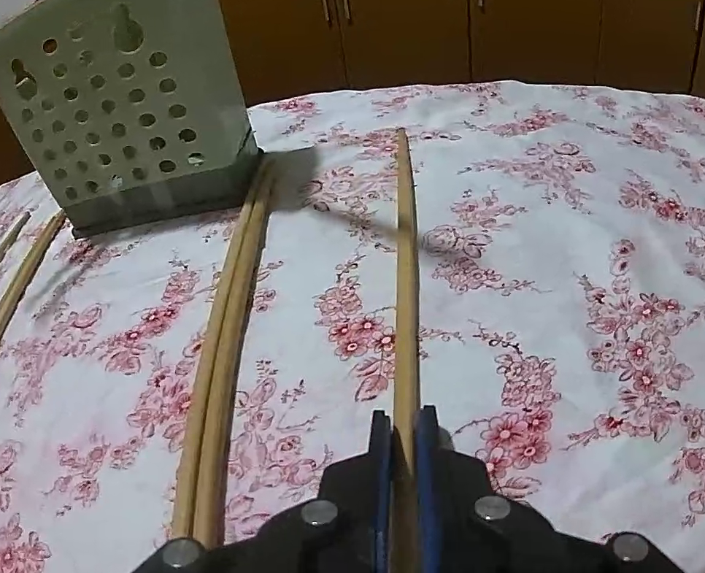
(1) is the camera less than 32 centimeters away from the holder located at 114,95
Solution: yes
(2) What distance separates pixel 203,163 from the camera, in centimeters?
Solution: 21.8 centimeters
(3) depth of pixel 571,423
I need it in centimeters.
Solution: 12.1 centimeters
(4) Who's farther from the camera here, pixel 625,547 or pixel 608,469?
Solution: pixel 608,469
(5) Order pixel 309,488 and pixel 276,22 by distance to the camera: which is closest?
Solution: pixel 309,488
